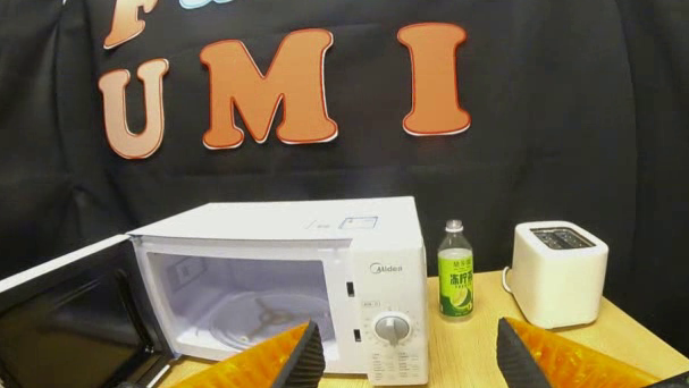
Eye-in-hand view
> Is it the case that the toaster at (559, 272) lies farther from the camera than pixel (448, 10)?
Nope
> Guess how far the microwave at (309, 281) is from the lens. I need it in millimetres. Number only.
723
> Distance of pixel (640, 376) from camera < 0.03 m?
Nope
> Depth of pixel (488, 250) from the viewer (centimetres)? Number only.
90.3
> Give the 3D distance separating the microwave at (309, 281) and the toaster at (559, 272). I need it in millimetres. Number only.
474
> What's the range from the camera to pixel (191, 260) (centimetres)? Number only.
64.2
